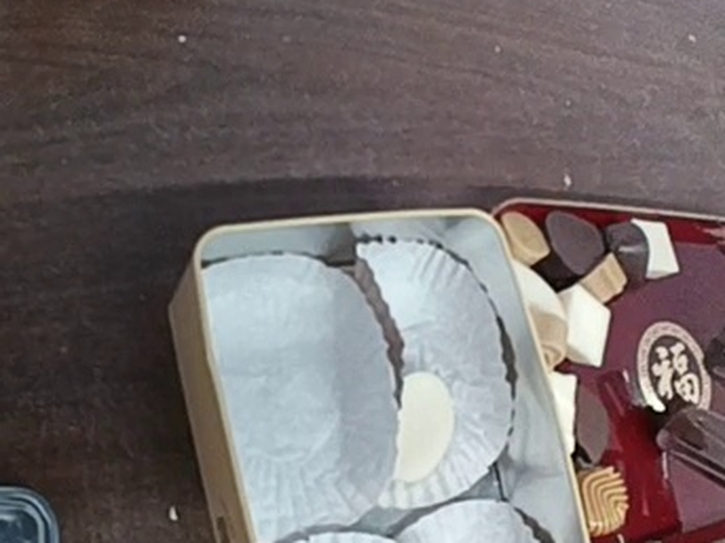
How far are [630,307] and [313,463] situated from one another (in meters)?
0.19

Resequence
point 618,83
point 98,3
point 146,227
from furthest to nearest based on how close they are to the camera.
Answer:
point 618,83 > point 98,3 > point 146,227

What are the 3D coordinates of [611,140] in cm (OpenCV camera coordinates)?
(14.2, -7.7, 38.7)

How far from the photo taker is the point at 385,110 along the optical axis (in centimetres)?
32.7

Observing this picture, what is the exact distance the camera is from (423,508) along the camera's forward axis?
24.8 cm

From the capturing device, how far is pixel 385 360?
0.24 m

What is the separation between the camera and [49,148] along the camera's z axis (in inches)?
10.05

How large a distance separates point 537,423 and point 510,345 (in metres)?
0.03

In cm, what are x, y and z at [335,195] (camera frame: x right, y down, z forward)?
(-1.1, -3.2, 29.7)

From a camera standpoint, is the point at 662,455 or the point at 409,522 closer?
the point at 409,522

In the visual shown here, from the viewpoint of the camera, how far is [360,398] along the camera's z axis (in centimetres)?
24.9

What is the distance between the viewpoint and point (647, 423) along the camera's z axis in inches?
12.52

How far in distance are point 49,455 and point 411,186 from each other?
18.8 centimetres

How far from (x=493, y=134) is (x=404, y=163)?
5.9 cm

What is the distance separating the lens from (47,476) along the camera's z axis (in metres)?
0.21

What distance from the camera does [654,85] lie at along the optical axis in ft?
1.41

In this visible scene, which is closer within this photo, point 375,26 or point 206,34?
point 206,34

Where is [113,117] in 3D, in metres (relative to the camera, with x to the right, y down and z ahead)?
(-0.099, -0.064, 0.271)

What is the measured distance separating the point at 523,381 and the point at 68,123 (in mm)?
202

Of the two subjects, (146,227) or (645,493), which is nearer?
(146,227)

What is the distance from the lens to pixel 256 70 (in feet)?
1.01

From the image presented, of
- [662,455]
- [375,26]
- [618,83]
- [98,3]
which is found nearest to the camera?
[98,3]

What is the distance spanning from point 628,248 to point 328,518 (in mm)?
188
